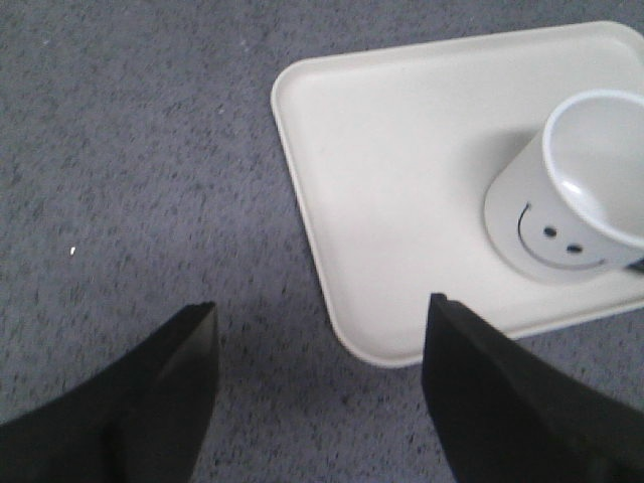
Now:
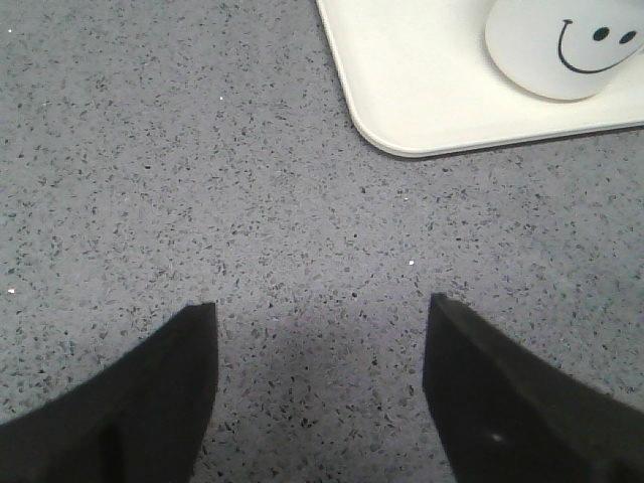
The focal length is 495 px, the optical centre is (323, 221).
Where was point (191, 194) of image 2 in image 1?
hidden
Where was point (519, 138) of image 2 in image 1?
hidden
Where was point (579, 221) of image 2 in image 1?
hidden
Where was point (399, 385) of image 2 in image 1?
out of view
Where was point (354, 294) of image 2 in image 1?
out of view
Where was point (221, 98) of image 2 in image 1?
hidden
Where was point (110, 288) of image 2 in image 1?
out of view
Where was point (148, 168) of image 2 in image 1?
hidden
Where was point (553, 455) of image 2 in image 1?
on the gripper
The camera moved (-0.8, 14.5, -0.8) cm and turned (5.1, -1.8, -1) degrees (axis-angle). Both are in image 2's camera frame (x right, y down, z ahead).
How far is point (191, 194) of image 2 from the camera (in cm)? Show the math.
In image 1: hidden, so can't triangulate
Depth by eye ≈ 25.7 cm
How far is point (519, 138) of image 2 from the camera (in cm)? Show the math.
In image 1: hidden, so can't triangulate
Depth by eye ≈ 27.5 cm
